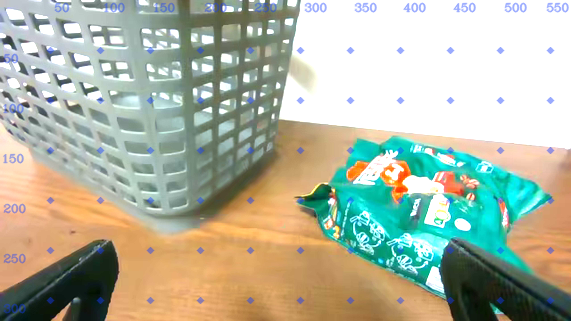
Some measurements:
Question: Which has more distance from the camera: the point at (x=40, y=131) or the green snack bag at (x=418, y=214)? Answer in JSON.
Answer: {"answer": "point at (x=40, y=131)"}

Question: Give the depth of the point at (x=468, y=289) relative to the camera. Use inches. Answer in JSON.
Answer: {"answer_in": 3}

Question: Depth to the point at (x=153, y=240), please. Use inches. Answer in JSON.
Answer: {"answer_in": 13}

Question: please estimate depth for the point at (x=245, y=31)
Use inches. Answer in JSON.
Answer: {"answer_in": 10}

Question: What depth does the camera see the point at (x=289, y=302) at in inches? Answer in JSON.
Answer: {"answer_in": 10}

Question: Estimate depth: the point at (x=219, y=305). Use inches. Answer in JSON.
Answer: {"answer_in": 10}

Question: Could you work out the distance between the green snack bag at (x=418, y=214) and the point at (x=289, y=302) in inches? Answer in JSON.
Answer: {"answer_in": 6}

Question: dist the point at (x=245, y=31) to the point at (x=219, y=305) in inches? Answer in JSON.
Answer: {"answer_in": 10}

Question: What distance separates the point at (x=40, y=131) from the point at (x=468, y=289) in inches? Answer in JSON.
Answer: {"answer_in": 17}

